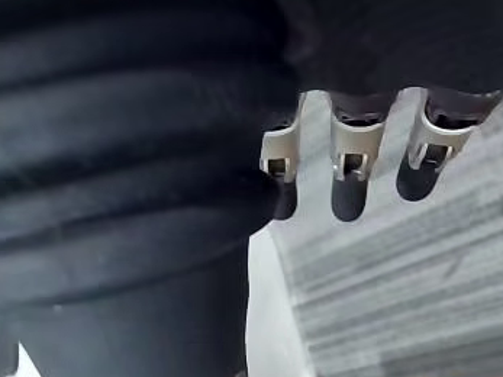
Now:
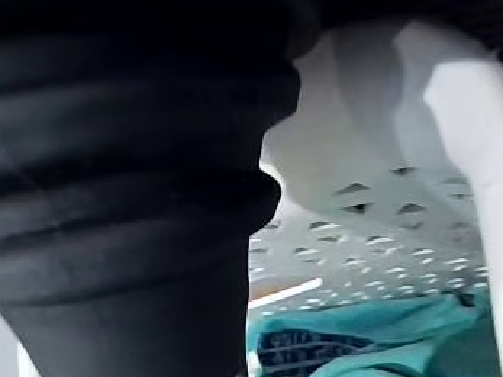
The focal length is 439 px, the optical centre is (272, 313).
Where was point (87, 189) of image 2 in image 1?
on the gripper
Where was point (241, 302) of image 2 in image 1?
on the gripper
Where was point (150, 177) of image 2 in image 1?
on the gripper
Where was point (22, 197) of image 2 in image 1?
on the gripper
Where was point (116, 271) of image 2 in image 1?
on the gripper
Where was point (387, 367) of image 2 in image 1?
out of view
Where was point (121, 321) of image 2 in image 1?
on the gripper
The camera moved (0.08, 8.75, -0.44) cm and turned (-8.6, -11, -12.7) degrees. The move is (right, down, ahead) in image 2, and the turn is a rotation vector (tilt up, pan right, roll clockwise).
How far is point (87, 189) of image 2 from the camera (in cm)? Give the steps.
Same point in image 1: it moves with the camera, so can't triangulate
Depth by eye ≈ 5.1 cm
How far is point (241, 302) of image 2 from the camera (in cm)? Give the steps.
Same point in image 1: it moves with the camera, so can't triangulate
Depth by eye ≈ 7.1 cm
